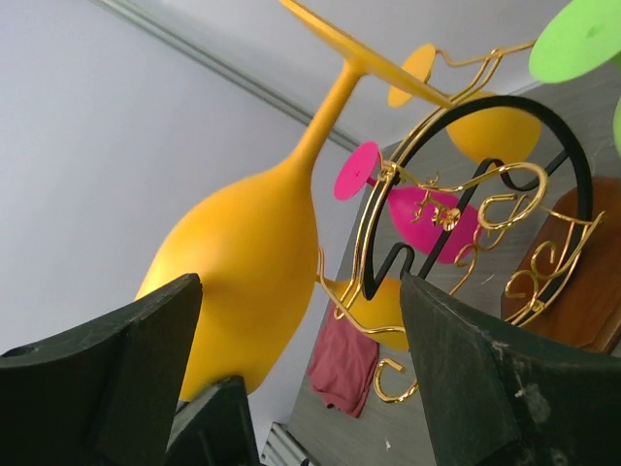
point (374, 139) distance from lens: 0.976 m
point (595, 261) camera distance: 0.410 m
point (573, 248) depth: 0.417 m
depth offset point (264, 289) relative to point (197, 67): -0.704 m
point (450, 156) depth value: 0.726 m
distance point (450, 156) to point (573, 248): 0.351 m
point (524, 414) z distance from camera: 0.066 m
